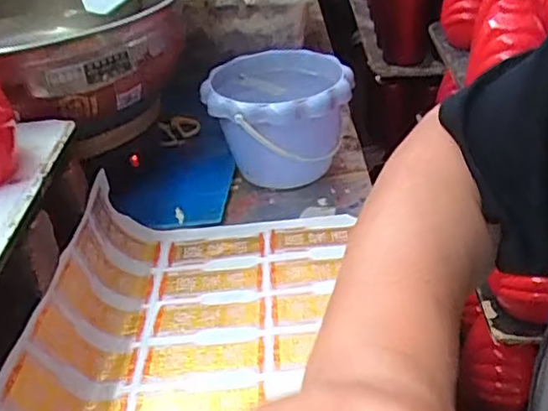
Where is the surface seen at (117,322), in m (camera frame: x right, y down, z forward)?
(-0.131, 0.098, 0.520)

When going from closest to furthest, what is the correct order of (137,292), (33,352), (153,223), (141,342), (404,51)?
(33,352)
(141,342)
(137,292)
(153,223)
(404,51)

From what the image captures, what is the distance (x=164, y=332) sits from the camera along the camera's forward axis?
515 mm

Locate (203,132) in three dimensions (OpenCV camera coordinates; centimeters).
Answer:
(-9.4, -9.9, 82.8)

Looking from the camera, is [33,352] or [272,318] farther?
[272,318]

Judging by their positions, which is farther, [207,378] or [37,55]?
[37,55]

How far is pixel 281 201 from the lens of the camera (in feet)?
2.23

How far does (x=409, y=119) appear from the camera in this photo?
53.88 inches

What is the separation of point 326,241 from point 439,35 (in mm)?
699

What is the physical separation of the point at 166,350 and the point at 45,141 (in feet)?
0.65

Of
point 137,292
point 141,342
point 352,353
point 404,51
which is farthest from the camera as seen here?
point 404,51

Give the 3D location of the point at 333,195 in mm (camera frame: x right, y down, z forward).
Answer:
(66, -12, 680)

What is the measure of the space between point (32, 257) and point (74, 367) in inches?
3.45

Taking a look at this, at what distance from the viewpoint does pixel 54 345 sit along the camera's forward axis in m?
0.45

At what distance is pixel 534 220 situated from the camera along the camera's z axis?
0.32 metres

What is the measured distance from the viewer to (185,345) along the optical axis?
1.634 ft

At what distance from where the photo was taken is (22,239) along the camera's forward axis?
431mm

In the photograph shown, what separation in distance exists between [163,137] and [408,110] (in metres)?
0.71

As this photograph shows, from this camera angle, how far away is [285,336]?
49.3 cm

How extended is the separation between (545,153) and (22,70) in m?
0.43

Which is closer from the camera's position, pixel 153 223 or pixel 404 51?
pixel 153 223

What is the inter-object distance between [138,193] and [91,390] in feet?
0.82

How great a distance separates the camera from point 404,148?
0.39m
